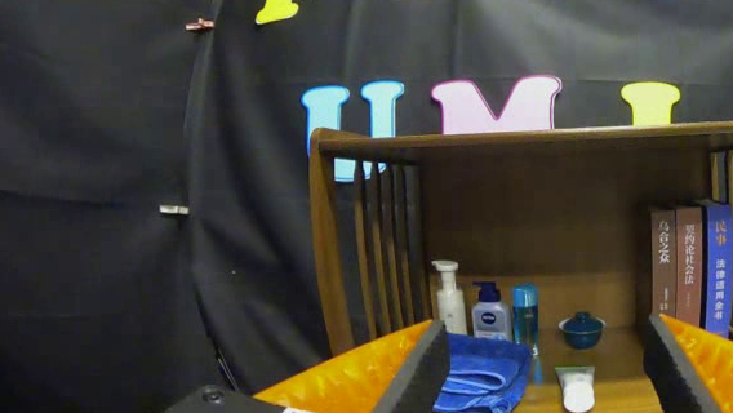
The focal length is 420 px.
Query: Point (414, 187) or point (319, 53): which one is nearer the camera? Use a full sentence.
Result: Of point (414, 187) and point (319, 53), the lower depth value goes to point (414, 187).
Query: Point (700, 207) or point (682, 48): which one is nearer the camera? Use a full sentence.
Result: Of point (700, 207) and point (682, 48), the lower depth value goes to point (700, 207).
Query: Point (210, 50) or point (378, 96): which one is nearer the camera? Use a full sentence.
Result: Of point (210, 50) and point (378, 96), the lower depth value goes to point (378, 96).
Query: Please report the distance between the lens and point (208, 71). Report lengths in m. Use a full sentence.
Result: The camera sees point (208, 71) at a depth of 1.346 metres.
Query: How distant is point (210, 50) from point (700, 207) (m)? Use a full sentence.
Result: Point (700, 207) and point (210, 50) are 1.513 metres apart.
